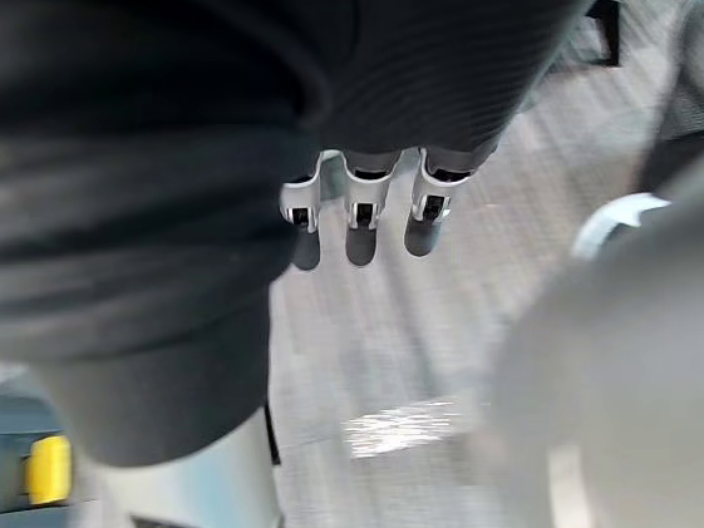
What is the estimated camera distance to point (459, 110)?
0.237 ft

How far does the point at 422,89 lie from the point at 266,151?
30mm

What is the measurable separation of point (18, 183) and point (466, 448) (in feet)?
1.847

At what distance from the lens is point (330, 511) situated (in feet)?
1.775

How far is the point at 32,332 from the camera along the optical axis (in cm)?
4.5

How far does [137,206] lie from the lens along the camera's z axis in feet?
0.143

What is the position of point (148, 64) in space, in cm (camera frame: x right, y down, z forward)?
(-2.1, -2.1, 3.9)

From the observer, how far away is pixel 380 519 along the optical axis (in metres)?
0.513

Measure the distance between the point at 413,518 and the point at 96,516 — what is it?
0.655 meters

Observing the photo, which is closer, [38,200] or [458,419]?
[38,200]

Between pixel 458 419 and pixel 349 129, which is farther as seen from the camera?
pixel 458 419

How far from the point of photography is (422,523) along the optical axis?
0.492 meters

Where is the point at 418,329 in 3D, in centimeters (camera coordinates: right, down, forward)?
(10.2, 10.1, 58.0)

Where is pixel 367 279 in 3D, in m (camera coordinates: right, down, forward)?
(0.025, 0.026, 0.639)

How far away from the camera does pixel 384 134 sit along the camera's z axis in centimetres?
7.5

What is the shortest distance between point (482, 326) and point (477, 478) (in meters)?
0.200

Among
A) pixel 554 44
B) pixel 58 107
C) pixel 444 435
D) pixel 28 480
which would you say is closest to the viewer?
pixel 58 107

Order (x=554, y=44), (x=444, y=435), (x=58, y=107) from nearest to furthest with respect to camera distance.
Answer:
(x=58, y=107)
(x=554, y=44)
(x=444, y=435)

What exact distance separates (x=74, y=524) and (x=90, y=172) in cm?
103.1

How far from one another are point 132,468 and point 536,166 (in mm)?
653

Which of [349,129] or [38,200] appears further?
[349,129]

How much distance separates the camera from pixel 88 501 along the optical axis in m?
0.732

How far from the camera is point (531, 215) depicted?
0.573 meters
